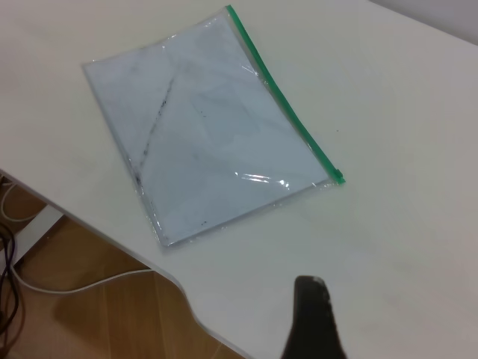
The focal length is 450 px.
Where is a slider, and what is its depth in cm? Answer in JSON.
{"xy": [338, 178], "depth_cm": 56.3}
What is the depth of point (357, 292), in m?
0.488
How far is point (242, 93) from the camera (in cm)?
63.1
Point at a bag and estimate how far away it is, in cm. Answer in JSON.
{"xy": [209, 134], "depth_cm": 58.9}
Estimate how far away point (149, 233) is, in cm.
51.1
